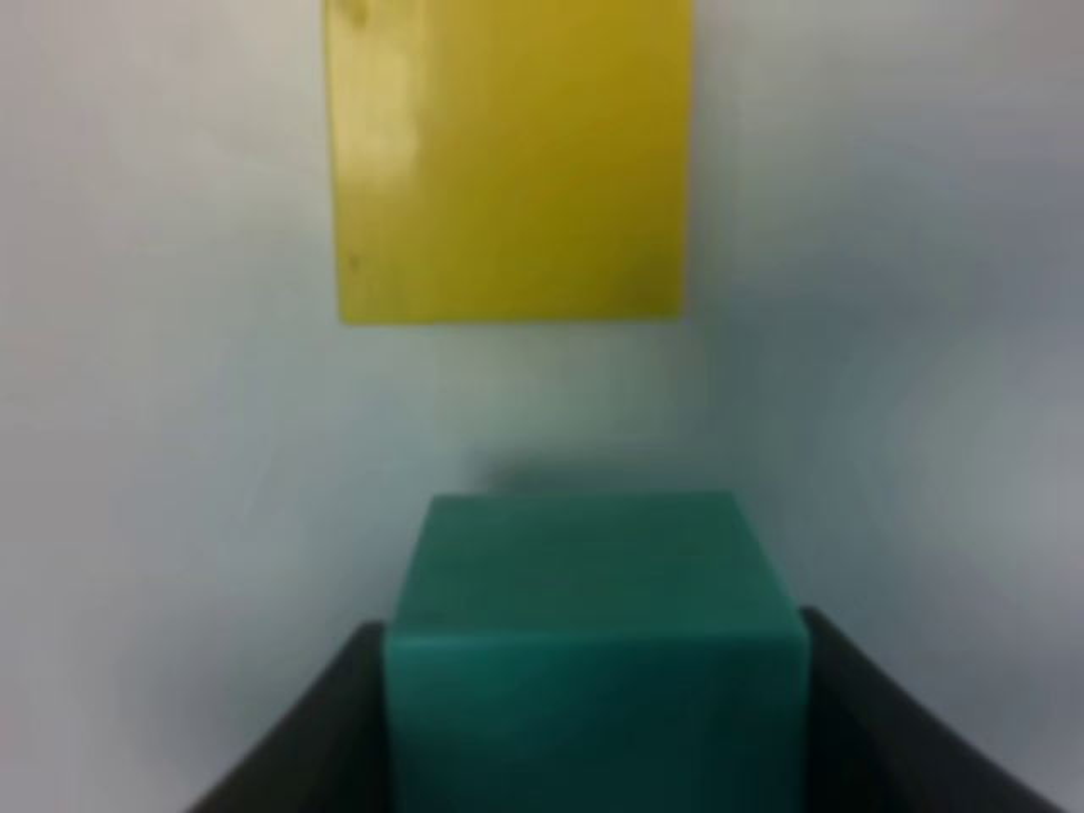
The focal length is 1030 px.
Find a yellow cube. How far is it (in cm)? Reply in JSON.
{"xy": [510, 161], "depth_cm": 11.8}
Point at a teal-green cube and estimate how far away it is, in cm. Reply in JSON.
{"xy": [593, 644], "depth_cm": 10.2}
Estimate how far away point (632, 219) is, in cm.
12.0
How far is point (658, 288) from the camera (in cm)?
12.2
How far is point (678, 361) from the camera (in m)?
0.160
